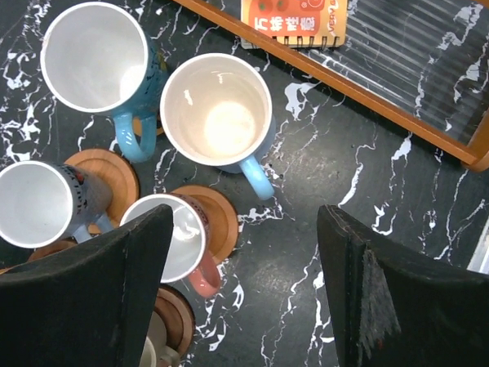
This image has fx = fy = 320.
How far to the side of the end effector does the small notebook at [298, 9] lie?
Right 0.05m
Quick check: fingertips to the small notebook at [298, 9], along the approach axis, how far?
0.25m
Left of the end effector or right of it, where's the orange-brown coaster at [220, 212]?
Left
my fingertips and the light blue cup at [218, 122], less than 0.39m apart? Reply YES or NO.
YES
